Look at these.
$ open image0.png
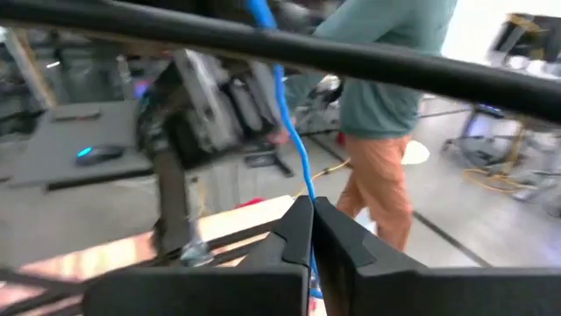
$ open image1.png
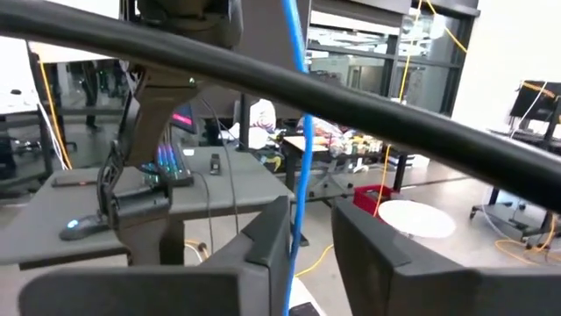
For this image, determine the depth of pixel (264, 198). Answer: ~0.88 m
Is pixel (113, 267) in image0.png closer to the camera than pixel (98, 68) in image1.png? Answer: yes
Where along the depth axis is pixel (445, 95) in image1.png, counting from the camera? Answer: ~4.84 m
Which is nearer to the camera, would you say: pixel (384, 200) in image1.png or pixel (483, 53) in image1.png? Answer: pixel (384, 200) in image1.png
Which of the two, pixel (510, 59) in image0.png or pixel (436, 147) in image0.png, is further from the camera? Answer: pixel (436, 147) in image0.png
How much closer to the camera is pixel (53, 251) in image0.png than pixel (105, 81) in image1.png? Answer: 1.35 m
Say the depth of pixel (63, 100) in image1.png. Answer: ~2.76 m
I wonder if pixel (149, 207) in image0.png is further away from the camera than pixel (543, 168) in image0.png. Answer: no
